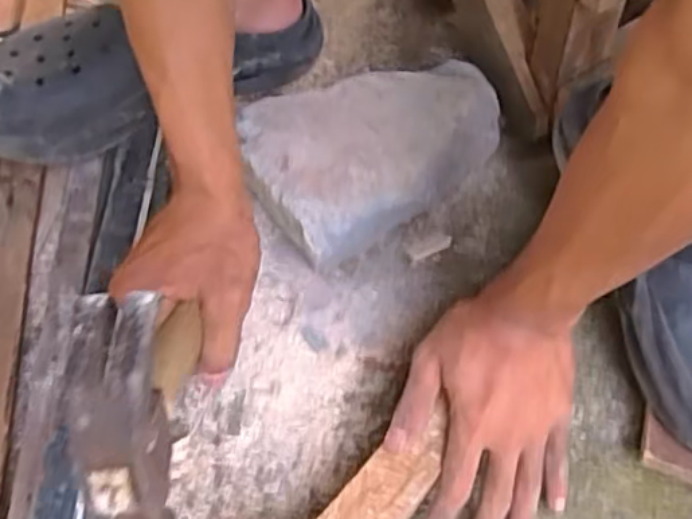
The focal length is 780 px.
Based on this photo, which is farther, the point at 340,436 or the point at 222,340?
the point at 340,436

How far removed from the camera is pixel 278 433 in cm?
57.3

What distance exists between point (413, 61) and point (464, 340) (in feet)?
1.081

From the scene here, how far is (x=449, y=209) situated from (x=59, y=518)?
0.341 m

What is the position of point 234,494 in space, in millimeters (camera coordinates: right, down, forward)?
(-69, 148, 557)

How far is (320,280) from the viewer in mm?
615

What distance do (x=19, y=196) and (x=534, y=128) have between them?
1.339 feet

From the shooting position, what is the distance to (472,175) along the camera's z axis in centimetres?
65.3

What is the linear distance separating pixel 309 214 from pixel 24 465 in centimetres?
23.4

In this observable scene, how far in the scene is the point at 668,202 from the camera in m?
0.302

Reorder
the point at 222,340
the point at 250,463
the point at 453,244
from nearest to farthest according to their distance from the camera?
the point at 222,340, the point at 250,463, the point at 453,244

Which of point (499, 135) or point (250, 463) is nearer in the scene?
point (250, 463)

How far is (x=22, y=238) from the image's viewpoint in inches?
23.79

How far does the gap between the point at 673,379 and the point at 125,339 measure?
1.116ft

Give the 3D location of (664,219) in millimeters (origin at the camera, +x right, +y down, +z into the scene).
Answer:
(132, -16, 313)

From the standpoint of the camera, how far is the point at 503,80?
0.644 meters

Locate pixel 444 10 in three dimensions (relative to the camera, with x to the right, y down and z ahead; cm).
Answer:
(9.8, -24.7, 74.3)

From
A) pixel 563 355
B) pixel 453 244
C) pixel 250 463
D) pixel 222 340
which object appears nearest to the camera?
pixel 222 340

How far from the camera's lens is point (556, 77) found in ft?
1.975

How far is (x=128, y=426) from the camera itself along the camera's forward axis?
0.352 meters

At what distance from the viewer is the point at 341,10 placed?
2.465ft

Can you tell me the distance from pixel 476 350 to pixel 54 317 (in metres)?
0.294
